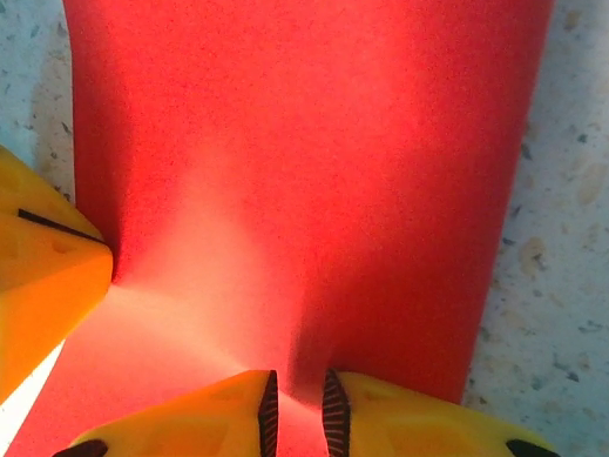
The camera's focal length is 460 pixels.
Input: What's the depth of the spot at x=67, y=230 in this frame, in centimetres?
Output: 10
Input: Along the viewing direction, how far away is the spot at x=185, y=31, in centimetres?
Output: 8
Input: Give the depth of the spot at x=211, y=42 relative to the camera. Answer in centimetres.
Output: 8
Input: Is the gap between the camera and the spot at x=8, y=68 smaller than 7 centimeters? Answer yes or no.
Output: No
